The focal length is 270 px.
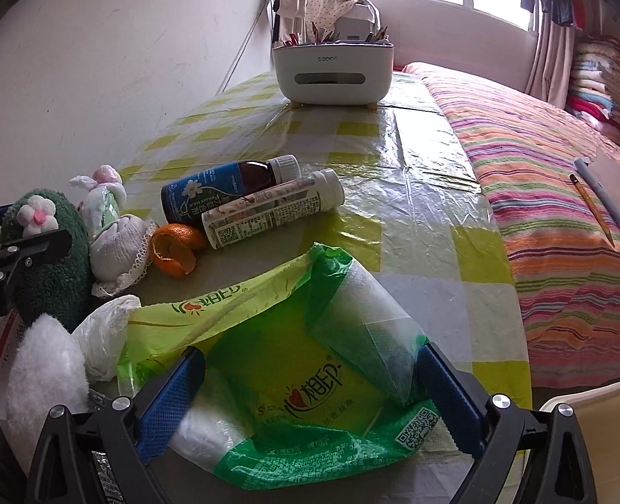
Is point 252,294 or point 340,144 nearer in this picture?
point 252,294

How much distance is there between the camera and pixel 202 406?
0.291 feet

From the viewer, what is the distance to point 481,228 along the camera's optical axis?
0.19m

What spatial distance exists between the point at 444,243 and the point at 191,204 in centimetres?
19.0

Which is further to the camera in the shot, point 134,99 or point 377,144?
point 134,99

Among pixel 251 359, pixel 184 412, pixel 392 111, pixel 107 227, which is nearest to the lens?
pixel 184 412

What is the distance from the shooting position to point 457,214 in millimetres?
201

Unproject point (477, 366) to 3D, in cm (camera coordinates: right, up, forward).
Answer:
(9.2, -6.1, 11.4)

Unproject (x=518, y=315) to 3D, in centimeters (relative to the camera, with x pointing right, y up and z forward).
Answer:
(13.7, -3.8, 13.1)

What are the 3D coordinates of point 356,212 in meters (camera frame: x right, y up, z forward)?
(0.037, 0.032, 0.209)

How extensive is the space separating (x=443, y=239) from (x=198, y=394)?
0.18 metres

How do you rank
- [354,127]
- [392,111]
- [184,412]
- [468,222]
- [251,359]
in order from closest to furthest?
1. [184,412]
2. [251,359]
3. [468,222]
4. [354,127]
5. [392,111]

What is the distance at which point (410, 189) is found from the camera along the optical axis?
227mm

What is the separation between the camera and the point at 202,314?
0.348ft

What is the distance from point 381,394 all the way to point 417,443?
0.03 m

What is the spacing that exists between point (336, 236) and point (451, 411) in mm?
140

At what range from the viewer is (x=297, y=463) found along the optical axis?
0.241ft

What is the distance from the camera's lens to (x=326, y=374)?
4.07 inches

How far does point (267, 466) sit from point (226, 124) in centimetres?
46.6

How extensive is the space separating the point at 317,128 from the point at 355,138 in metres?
0.06

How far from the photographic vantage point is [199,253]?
190mm

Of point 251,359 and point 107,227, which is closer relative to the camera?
point 251,359

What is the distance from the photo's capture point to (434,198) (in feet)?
0.71
